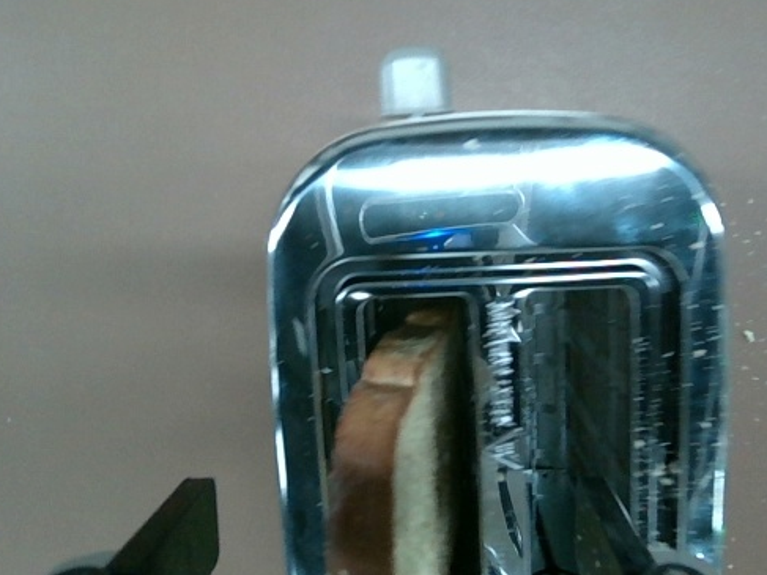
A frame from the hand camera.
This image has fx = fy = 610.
Quick one: depth of the slice at (391, 520)?
A) 16.1 centimeters B) 8.8 centimeters
Answer: A
